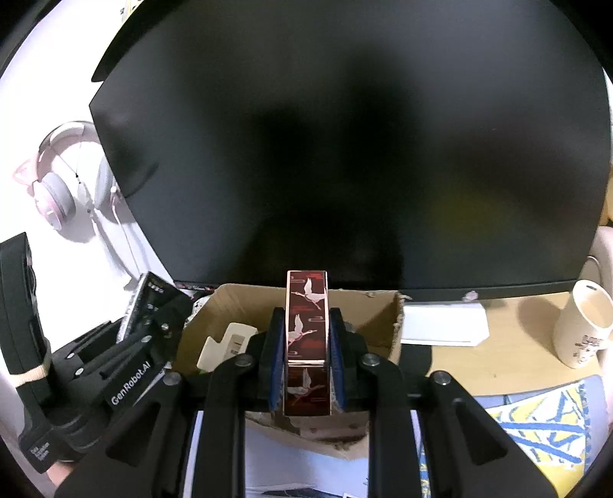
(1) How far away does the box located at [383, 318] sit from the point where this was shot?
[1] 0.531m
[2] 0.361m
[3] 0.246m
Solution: 3
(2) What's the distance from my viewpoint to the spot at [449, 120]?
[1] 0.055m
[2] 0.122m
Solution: 2
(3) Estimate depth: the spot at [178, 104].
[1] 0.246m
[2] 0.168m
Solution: 2
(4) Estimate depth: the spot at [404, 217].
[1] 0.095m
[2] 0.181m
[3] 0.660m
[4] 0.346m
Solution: 2
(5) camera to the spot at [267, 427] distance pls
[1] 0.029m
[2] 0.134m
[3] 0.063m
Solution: 2
